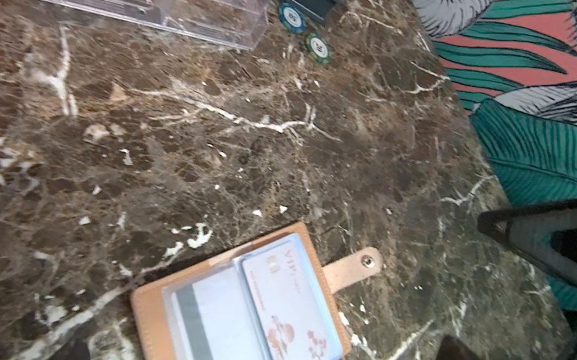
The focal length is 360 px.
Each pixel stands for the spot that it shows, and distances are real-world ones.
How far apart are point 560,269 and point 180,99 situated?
0.284 meters

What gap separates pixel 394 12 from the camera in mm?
629

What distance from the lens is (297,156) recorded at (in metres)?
0.361

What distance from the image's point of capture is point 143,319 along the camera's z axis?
219 millimetres

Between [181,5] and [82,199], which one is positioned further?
[181,5]

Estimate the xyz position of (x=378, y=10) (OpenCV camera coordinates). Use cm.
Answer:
(14.5, -26.1, 59.4)

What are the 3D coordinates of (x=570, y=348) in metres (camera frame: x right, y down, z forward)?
(0.396, 0.220, 0.574)

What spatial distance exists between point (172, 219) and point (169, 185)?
24 mm

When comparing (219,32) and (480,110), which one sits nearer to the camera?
(219,32)

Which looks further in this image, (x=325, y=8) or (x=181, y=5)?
(x=325, y=8)

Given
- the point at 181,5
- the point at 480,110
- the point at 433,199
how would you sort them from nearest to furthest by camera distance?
the point at 181,5, the point at 433,199, the point at 480,110

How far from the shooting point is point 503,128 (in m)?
0.697

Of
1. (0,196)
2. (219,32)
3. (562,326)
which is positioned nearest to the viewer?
(0,196)

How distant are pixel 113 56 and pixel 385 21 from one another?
46.1 centimetres

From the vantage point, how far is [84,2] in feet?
0.876

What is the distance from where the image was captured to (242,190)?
1.007 ft

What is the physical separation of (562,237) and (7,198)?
343mm

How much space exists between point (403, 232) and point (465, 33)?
1.593ft

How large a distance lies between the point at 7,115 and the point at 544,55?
75.4 cm

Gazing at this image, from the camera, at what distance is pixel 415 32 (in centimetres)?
65.1

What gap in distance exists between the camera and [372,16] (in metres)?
0.572

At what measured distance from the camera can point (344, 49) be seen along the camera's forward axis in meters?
0.487

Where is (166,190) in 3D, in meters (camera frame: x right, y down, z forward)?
(-0.091, 0.007, 0.264)
